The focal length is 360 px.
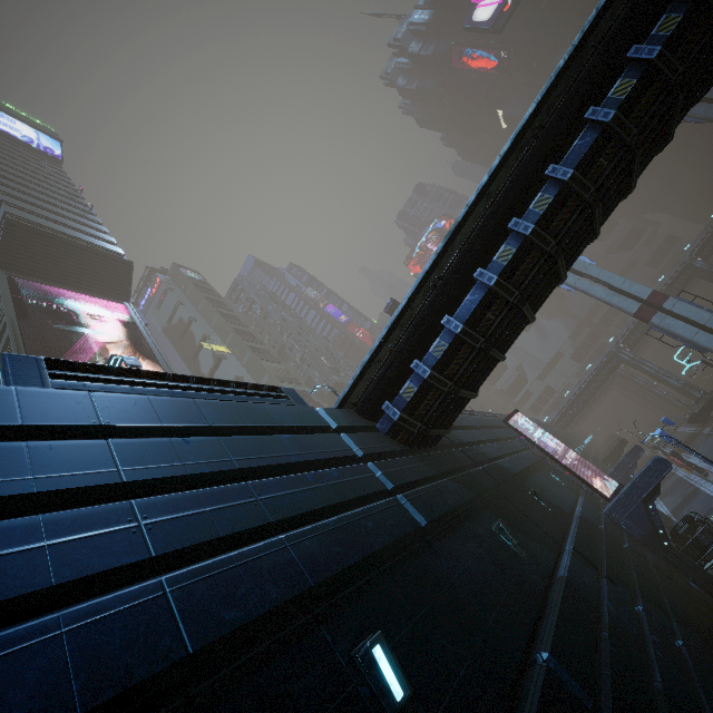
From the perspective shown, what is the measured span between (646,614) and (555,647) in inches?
223

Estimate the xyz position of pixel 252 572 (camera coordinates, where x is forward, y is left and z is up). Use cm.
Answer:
(381, 111, -231)

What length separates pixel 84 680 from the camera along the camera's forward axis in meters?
2.41

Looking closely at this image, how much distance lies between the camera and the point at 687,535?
17281 mm

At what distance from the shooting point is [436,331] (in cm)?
918

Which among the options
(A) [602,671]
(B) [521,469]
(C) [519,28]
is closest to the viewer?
(A) [602,671]

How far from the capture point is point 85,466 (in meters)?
3.78

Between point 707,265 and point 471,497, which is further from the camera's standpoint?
point 707,265

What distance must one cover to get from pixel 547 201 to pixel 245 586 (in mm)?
9087

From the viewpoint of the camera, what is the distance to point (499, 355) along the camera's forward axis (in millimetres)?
9695

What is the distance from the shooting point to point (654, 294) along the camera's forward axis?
82.8 feet

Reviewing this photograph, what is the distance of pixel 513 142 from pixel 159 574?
33.0 ft

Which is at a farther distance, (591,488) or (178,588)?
(591,488)

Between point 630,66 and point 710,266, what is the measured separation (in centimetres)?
5274

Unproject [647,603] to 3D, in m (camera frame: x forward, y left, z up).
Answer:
(9.75, -7.97, -6.75)

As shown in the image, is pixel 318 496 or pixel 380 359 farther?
pixel 380 359

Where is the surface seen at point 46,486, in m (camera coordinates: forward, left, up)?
(3.37, 2.94, -1.23)

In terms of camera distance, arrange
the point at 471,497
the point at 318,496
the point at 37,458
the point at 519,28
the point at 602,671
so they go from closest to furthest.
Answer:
the point at 37,458 < the point at 318,496 < the point at 602,671 < the point at 471,497 < the point at 519,28

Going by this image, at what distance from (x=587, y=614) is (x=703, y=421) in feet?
131

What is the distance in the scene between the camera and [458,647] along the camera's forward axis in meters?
4.82

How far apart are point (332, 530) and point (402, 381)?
5050 mm

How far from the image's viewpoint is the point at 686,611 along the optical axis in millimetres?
11102

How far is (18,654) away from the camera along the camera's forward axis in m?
2.34
